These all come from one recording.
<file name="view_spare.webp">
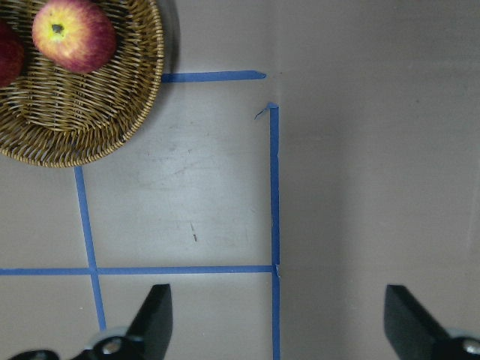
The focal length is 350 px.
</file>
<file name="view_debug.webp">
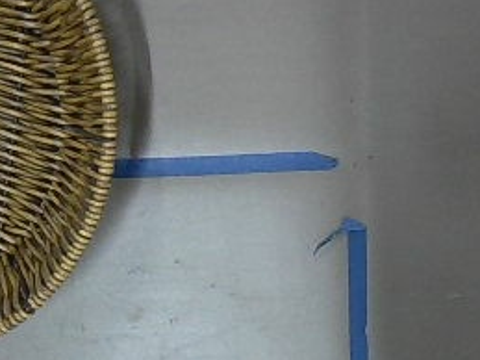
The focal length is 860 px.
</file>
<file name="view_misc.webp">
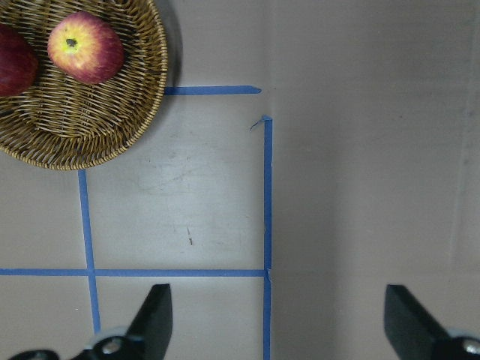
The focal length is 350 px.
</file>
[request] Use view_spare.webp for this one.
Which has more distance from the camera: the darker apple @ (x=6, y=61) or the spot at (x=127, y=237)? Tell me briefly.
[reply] Looks like the spot at (x=127, y=237).
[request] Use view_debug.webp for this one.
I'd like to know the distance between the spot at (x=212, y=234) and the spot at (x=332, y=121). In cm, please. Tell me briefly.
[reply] approx 9 cm
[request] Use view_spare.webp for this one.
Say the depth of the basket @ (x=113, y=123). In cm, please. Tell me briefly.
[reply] The basket @ (x=113, y=123) sits about 38 cm away.
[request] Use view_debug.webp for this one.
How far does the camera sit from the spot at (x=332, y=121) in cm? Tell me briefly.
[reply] About 44 cm from the camera.
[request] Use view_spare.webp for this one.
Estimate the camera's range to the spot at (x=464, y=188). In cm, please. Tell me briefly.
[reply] The spot at (x=464, y=188) sits about 41 cm away.
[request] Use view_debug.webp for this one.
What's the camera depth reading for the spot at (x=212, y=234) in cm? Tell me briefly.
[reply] Around 45 cm.
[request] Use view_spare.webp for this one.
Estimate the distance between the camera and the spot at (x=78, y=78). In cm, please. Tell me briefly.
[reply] It's about 38 cm away.
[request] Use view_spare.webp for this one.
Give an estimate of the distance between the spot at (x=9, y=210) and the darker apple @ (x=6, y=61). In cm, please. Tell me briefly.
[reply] ~19 cm
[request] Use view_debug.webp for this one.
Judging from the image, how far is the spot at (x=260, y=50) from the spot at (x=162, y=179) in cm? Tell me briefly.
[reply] Around 8 cm.
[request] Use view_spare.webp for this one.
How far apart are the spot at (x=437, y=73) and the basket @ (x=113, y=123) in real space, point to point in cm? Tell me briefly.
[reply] 36 cm or so.
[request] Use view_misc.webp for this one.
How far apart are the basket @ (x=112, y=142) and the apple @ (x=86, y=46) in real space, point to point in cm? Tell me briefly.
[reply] ~11 cm
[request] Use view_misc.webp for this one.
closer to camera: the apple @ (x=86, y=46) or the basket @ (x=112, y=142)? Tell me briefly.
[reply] The closer one is the apple.
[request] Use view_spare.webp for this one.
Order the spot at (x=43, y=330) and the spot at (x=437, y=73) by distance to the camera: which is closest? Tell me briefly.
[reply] The spot at (x=437, y=73) is nearer.
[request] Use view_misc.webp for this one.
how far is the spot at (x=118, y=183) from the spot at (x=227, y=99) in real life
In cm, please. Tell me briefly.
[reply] Somewhere around 17 cm.
